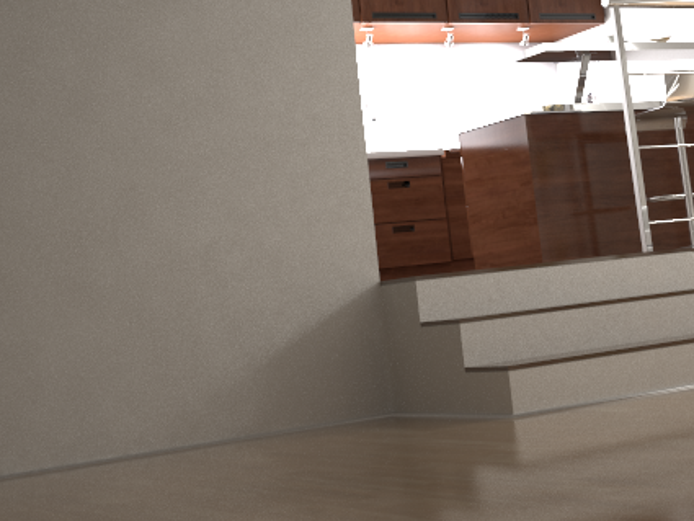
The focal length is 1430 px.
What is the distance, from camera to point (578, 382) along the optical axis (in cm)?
448

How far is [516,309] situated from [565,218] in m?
2.08

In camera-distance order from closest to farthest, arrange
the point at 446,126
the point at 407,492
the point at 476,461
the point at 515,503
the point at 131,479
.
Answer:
the point at 515,503
the point at 407,492
the point at 476,461
the point at 131,479
the point at 446,126

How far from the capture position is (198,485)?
3582 millimetres

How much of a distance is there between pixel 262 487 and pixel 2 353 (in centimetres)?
138

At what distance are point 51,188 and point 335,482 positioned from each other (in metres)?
1.70

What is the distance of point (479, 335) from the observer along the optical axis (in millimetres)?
4623

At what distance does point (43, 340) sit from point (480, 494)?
207cm

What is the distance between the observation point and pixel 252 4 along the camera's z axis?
4.90 m

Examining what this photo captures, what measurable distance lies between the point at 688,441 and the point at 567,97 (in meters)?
6.79

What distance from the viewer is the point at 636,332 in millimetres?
4908

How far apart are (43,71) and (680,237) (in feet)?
12.6

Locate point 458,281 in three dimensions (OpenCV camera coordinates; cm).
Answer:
(38, 7, 490)

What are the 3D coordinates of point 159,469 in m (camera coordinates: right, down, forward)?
(-0.51, 0.56, 4.12)

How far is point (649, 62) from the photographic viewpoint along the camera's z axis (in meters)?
8.98

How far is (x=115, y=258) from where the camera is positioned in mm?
4631

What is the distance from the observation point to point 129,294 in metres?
4.64

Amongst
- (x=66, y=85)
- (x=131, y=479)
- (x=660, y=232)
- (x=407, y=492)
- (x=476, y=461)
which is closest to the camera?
(x=407, y=492)

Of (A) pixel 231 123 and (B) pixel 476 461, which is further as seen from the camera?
(A) pixel 231 123

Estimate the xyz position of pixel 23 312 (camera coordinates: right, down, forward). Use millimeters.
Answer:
(-973, 147, 4492)

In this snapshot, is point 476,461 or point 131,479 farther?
point 131,479

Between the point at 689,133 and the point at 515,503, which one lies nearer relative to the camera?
the point at 515,503

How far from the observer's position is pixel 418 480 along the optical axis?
3.14 metres
